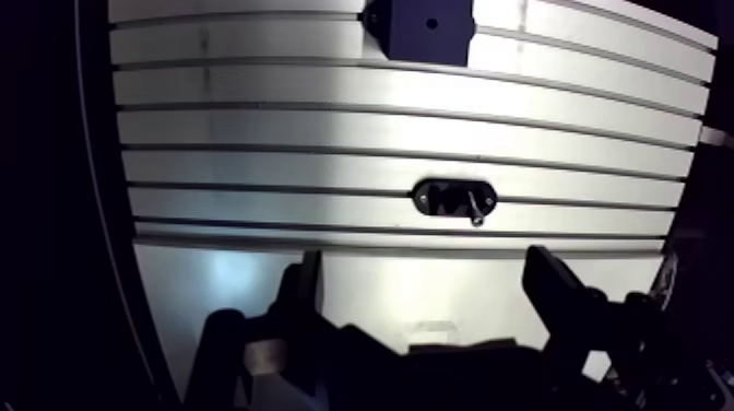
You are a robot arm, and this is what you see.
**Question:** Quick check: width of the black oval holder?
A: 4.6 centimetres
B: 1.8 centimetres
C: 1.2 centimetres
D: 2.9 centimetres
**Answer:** A

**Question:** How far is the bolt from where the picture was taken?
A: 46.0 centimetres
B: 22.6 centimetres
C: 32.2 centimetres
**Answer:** A

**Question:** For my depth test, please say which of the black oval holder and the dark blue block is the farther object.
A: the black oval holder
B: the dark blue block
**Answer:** A

